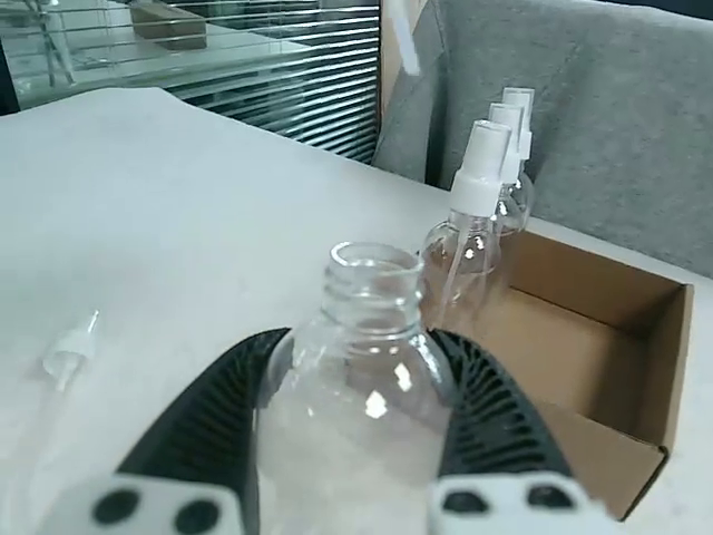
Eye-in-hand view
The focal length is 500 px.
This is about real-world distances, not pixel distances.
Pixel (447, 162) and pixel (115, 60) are 0.547 m apart.
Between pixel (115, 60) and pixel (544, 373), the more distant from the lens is pixel (115, 60).
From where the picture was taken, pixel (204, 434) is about 0.089 m away.
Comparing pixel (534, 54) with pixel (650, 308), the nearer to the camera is pixel (650, 308).
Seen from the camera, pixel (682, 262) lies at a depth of 0.410 m.
